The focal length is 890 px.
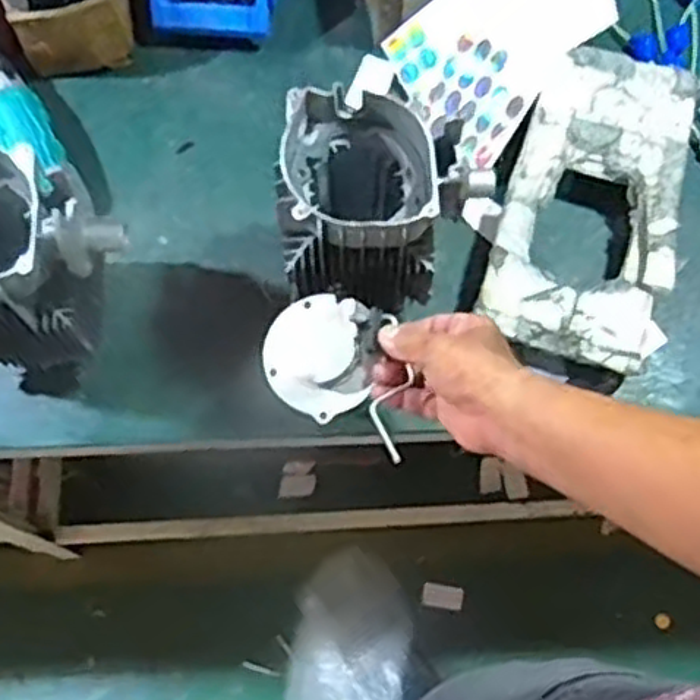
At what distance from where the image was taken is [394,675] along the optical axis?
127.0 centimetres

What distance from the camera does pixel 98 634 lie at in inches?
55.30

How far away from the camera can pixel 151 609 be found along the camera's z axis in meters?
1.41

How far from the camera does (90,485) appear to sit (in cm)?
142.5

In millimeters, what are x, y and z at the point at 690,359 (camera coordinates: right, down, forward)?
(325, 11, 829)

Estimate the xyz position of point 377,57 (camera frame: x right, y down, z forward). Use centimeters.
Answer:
(3.0, -29.5, 91.9)

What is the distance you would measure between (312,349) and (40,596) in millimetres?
936

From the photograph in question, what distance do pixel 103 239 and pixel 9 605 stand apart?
3.077 ft

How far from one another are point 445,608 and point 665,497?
40.54 inches

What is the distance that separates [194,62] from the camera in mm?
930

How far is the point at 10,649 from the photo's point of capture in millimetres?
1412

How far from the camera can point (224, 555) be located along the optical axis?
4.569 feet

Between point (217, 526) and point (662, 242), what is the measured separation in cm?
86.9

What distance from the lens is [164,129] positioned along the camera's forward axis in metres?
0.91

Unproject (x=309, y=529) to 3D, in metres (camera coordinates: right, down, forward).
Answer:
(-0.061, 0.284, 1.387)

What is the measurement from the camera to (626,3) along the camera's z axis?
94.1 cm

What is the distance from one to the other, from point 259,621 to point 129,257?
759 millimetres

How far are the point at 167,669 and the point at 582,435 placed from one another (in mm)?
1094
